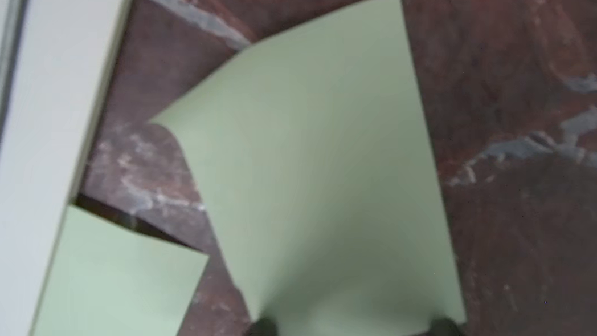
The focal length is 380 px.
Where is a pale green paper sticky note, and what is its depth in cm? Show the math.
Position in the image: (299, 130)
Endpoints: (208, 213), (432, 155)
Span in the image = √((432 - 208)² + (213 - 155)²) = 231 px
Actual span ≈ 5.1 cm
Depth = focal length × actual span / span in the image = 380 × 5.1 / 231 = 8.4 cm
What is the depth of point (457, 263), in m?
0.091
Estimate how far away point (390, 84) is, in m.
0.078
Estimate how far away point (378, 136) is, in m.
0.081
